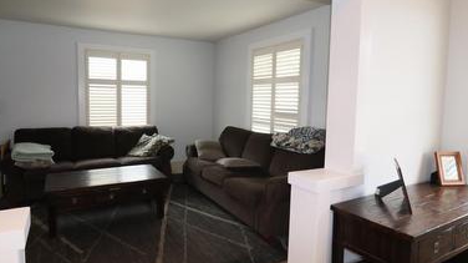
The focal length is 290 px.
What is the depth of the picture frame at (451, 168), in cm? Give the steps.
Edge pixels: (449, 150), (449, 185)
Actual size ≈ 26.4 cm
Size in the image = 185 - 150 = 35 px
Distance from the camera = focal length × actual size / size in the image = 290 × 26.4 / 35 = 218.7 cm
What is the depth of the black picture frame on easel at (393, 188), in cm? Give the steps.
Edge pixels: (395, 157), (410, 214)
Actual size ≈ 36.5 cm
Size in the image = √((410 - 395)² + (214 - 157)²) = 59 px
Distance from the camera = focal length × actual size / size in the image = 290 × 36.5 / 59 = 179.4 cm
